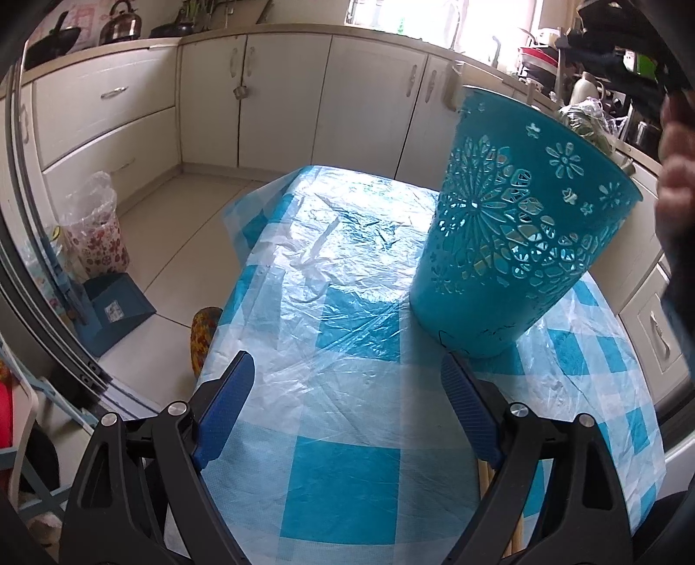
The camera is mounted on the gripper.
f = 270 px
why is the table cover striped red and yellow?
it isn't, the table cover has blue and white checks.

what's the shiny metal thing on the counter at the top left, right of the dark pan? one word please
kettle

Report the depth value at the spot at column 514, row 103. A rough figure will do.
78 mm

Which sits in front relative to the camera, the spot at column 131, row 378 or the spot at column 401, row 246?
The spot at column 401, row 246

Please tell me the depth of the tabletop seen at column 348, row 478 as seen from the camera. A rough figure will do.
109 mm

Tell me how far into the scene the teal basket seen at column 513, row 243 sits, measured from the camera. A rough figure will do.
114 mm

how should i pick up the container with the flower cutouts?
grip it gently by the rim and keep it upright so nothing inside spills out.

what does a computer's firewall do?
filters network traffic

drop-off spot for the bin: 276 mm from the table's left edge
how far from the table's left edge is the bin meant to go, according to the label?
the label says 276 mm from the left edge.

